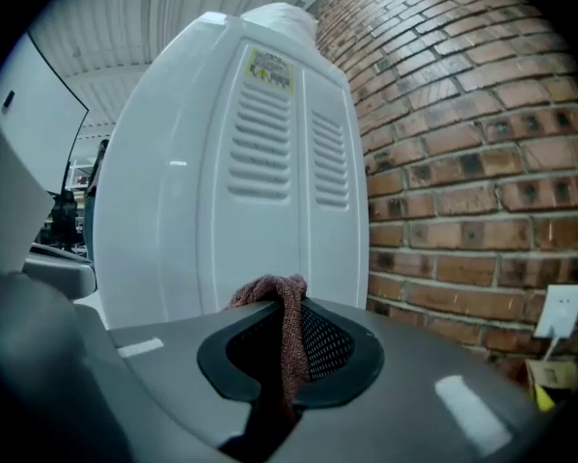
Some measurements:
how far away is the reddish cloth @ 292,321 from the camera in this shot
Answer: About 9.3 centimeters
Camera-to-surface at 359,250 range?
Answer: About 17.5 centimeters
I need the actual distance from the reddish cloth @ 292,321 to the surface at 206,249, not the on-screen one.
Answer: About 7.7 centimeters
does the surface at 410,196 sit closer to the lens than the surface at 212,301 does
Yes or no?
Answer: No
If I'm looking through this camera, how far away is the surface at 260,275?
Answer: About 10.9 centimeters
